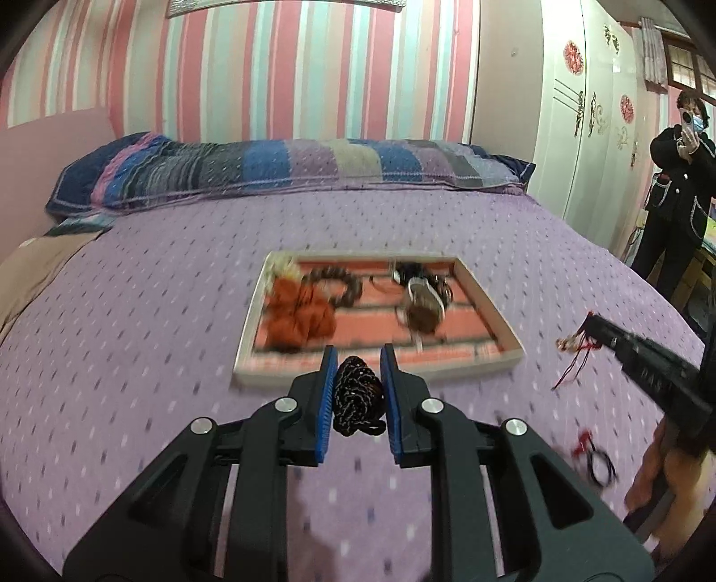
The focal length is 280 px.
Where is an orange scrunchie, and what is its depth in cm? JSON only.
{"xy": [302, 314], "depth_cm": 31.6}
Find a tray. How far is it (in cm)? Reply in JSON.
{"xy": [473, 342], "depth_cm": 34.5}
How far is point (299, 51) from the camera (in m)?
1.076
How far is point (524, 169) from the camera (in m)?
1.126
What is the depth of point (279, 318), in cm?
31.3
